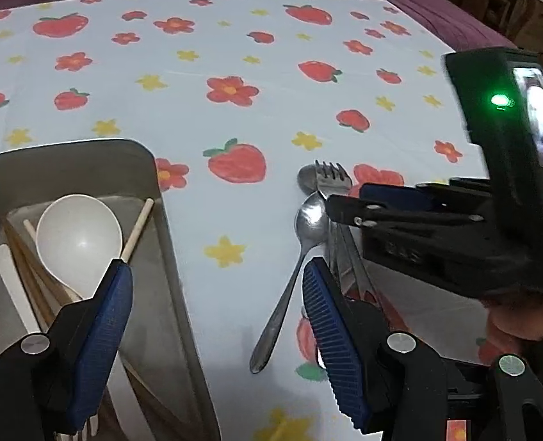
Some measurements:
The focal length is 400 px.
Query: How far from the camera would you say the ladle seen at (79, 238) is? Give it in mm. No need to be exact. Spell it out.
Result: two hundred twenty-three millimetres
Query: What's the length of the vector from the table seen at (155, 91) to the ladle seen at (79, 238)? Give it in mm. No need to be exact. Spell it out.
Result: two hundred three millimetres
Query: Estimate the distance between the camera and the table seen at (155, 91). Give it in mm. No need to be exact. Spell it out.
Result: three hundred sixty-seven millimetres
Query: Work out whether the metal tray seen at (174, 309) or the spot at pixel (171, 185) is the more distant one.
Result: the spot at pixel (171, 185)
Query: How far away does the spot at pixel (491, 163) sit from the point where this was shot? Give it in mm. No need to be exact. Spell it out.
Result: one hundred forty-seven millimetres
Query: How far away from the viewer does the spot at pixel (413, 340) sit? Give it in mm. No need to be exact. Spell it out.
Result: eighty-four millimetres
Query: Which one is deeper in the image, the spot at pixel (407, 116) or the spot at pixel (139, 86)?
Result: the spot at pixel (407, 116)
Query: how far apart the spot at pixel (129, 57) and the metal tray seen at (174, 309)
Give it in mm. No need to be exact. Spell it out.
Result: three hundred twelve millimetres
